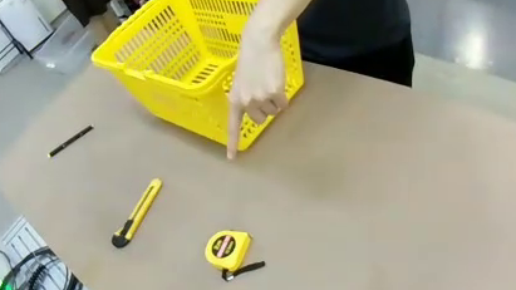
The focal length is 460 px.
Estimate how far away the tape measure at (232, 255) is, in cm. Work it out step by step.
True span ≈ 7.2 cm
Endpoints: (219, 231), (242, 273)
Span in the image = √((242 − 219)² + (273 − 231)²) = 48 px
Distance = focal length × true span / span in the image = 460 × 7.2 / 48 = 69.0 cm
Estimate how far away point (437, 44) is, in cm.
210.5
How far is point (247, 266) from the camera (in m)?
0.649
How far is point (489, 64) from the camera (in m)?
1.911
